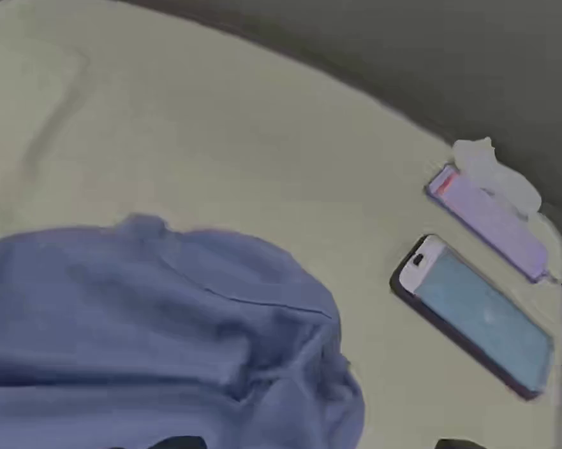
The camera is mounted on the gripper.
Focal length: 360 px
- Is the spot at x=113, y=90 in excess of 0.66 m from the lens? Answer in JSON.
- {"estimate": false}
